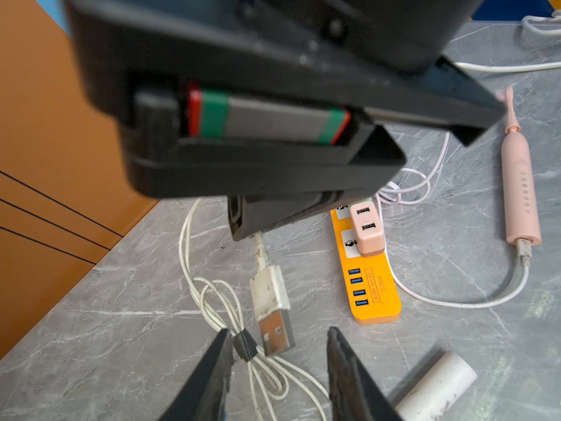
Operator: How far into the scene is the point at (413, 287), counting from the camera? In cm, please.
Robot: I'd say 26.3 centimetres.
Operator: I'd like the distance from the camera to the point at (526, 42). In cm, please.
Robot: The point at (526, 42) sits about 36.7 centimetres away.
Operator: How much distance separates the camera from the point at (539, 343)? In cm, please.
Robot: Its depth is about 20.9 centimetres.
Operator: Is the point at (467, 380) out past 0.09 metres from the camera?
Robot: Yes.
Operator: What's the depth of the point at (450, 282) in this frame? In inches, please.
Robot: Looks like 10.0 inches.
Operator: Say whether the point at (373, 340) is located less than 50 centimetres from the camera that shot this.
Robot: Yes.
